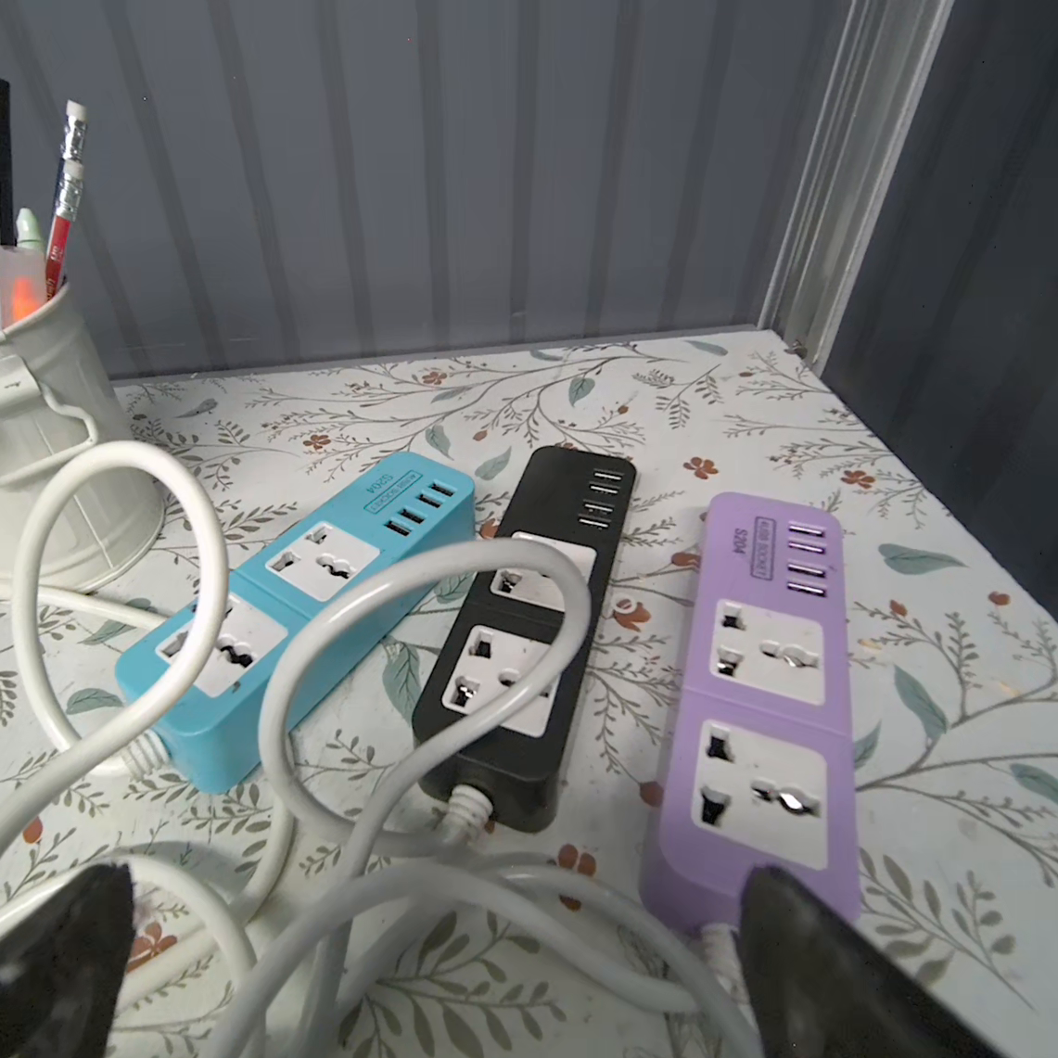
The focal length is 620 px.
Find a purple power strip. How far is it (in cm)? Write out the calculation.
Pixel: (758, 694)
Endpoints: (675, 713), (851, 709)
Size in pixels = √((851 - 675)² + (713 - 709)²) = 176 px
Physical size ≈ 5.2 cm
Distance from the camera = focal length × physical size / size in pixels = 620 × 5.2 / 176 = 18.3 cm
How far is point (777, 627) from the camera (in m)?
0.212
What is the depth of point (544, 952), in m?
0.177
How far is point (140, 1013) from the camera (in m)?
0.173
